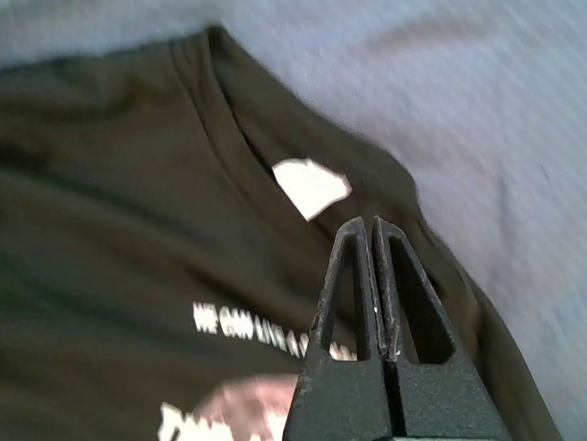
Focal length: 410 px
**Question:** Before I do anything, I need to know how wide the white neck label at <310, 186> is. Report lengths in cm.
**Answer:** 2.6 centimetres

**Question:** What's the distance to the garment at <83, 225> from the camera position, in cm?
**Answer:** 19.5 centimetres

